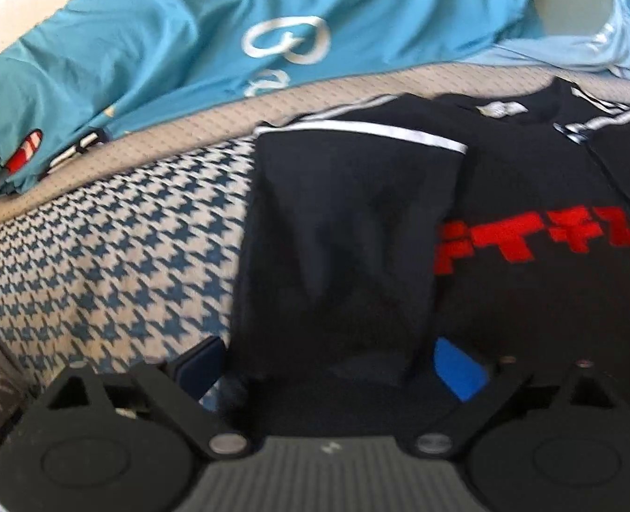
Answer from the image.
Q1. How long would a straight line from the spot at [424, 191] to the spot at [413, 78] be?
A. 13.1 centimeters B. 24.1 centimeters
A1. A.

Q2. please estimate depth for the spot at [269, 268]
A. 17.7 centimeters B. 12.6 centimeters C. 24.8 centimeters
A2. A.

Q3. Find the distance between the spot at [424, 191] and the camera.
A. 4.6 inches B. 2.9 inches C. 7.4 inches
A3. C.

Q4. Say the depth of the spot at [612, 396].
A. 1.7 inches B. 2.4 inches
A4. B.

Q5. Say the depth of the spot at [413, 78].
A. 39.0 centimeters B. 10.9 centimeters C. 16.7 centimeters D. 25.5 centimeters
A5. D.

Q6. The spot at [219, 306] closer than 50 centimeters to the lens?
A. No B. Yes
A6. B.

